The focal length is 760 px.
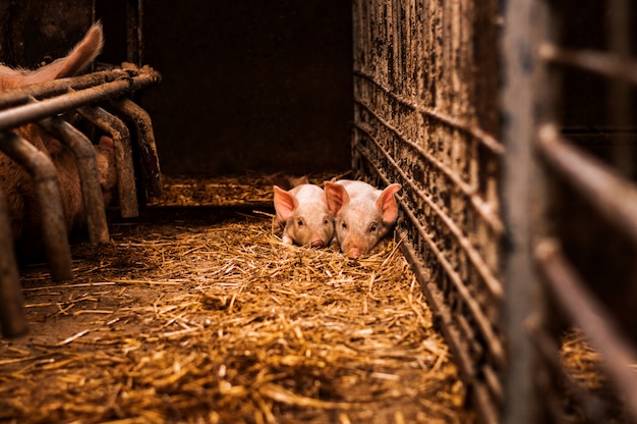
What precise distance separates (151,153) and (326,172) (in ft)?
10.4

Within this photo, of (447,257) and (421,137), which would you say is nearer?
(447,257)

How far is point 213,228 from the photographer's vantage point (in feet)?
18.5

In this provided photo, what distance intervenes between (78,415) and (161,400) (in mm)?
272

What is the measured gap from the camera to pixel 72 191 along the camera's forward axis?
4.77 metres

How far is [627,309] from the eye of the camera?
285cm

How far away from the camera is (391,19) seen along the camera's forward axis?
4.95 metres

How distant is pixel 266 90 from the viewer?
794cm

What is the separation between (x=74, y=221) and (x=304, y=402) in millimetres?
2885

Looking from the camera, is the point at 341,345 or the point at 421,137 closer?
the point at 341,345

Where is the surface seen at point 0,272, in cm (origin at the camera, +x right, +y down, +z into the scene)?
(-97, 18, 233)

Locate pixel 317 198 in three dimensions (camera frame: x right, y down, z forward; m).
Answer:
(0.00, -0.09, 5.24)

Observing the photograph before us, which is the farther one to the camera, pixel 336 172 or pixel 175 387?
pixel 336 172

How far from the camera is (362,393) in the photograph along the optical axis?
271 centimetres

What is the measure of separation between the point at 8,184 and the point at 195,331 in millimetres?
1677

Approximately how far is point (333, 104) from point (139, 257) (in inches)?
144

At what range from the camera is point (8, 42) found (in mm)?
5914

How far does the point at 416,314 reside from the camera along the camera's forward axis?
140 inches

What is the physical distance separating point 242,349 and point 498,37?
1597 millimetres

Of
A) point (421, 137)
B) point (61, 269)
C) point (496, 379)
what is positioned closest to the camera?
point (496, 379)

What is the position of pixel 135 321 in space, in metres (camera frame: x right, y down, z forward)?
(-0.86, 0.52, 3.62)

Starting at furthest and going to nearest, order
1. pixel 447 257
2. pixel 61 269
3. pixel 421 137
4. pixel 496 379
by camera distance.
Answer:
pixel 421 137 > pixel 447 257 > pixel 61 269 > pixel 496 379

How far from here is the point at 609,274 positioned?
105 inches
